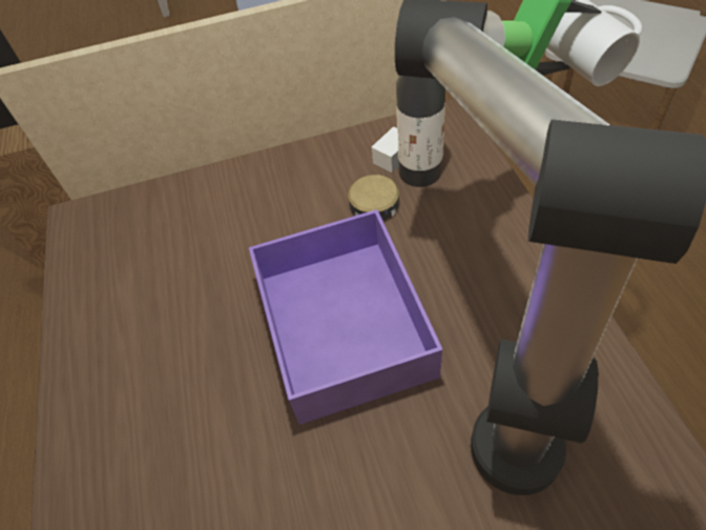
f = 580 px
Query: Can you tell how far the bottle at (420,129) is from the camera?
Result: ~90.0 cm
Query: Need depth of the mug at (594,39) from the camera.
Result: ~75.1 cm
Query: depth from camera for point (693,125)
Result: ~228.9 cm
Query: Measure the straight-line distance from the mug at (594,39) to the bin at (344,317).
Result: ~50.4 cm
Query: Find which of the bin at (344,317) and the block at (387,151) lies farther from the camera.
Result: the block
